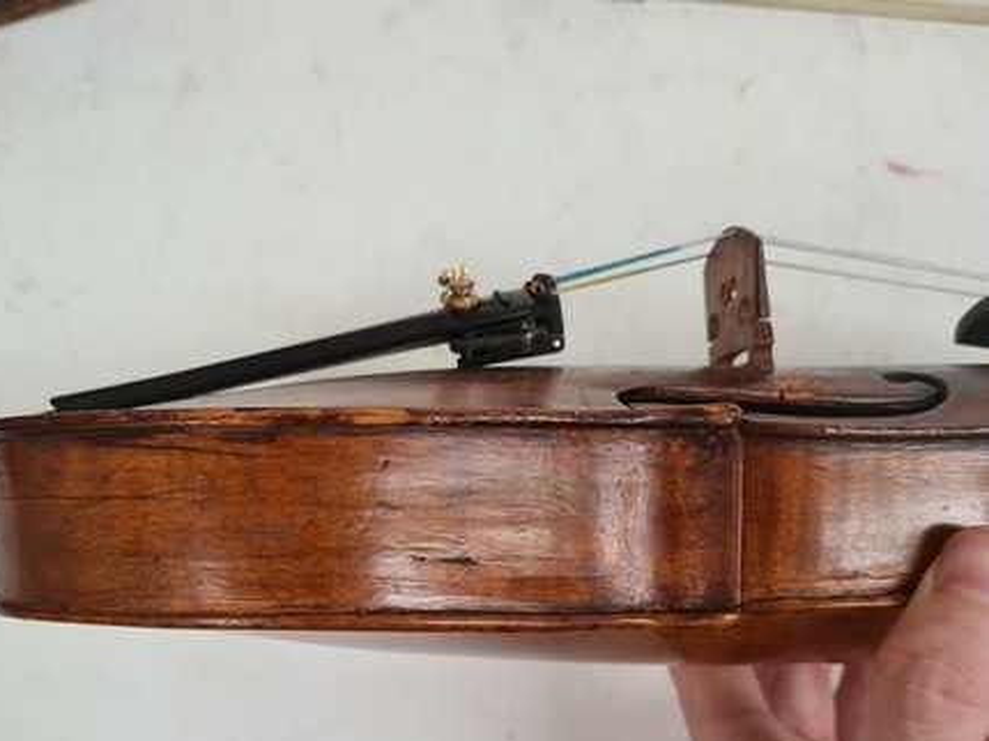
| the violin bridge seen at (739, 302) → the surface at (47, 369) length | 8.1 inches |
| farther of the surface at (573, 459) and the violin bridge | the violin bridge |
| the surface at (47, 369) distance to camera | 18.1 inches |
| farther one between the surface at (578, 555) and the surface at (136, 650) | the surface at (136, 650) |
